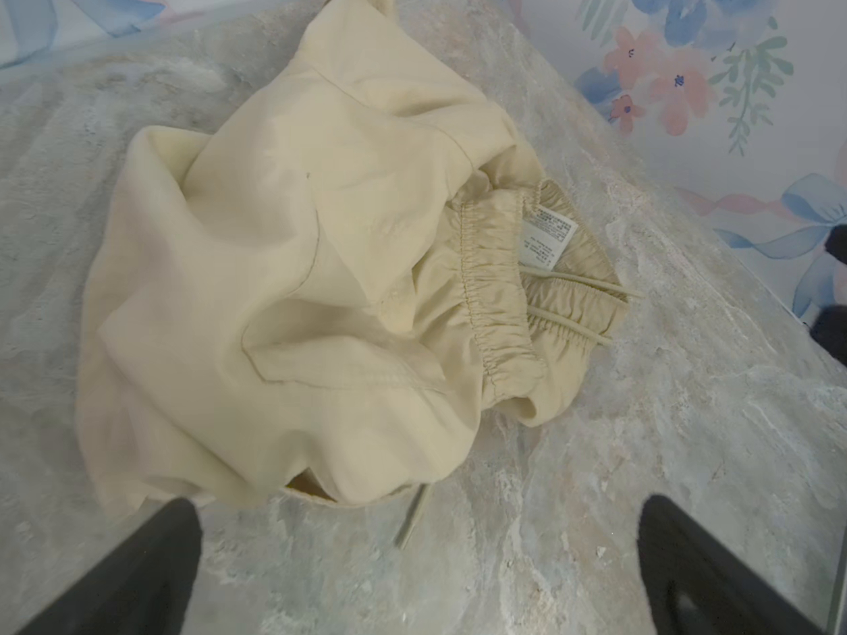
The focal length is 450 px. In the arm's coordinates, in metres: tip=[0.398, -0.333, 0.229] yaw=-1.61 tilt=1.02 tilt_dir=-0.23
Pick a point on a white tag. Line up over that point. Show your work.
White tag: at (549, 229)
Where the gripper would land: (307, 535)
Error right in the image ≈ 0.172 m
Error up in the image ≈ 0.210 m
Image right, in the arm's axes = (cos(yaw), sin(yaw)) = (cos(-1.61), sin(-1.61)) = (-0.039, -0.999)
Image up, in the arm's axes = (-sin(yaw), cos(yaw)) = (0.999, -0.039)
Move = error right * image right + error up * image up = 0.172 * (-0.039, -0.999) + 0.210 * (0.999, -0.039) = (0.203, -0.180) m
New position = tip + move = (0.398, -0.333) + (0.203, -0.180) = (0.601, -0.513) m
Distance to move = sqrt(0.203^2 + (-0.180)^2) = 0.271 m
Lined up before moving (within 0.02 m)? 0.271 >= 0.02, so no
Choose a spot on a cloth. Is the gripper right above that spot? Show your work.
Cloth: at (364, 164)
Where the gripper would land: (307, 535)
Error right in the image ≈ 0.003 m
Error up in the image ≈ 0.188 m
Image right, in the arm's axes = (cos(yaw), sin(yaw)) = (cos(-1.61), sin(-1.61)) = (-0.039, -0.999)
Image up, in the arm's axes = (-sin(yaw), cos(yaw)) = (0.999, -0.039)
Move = error right * image right + error up * image up = 0.003 * (-0.039, -0.999) + 0.188 * (0.999, -0.039) = (0.188, -0.010) m
New position = tip + move = (0.398, -0.333) + (0.188, -0.010) = (0.586, -0.343) m
Distance to move = sqrt(0.188^2 + (-0.010)^2) = 0.188 m
Lined up (within 0.02 m)? 0.188 >= 0.02, so no
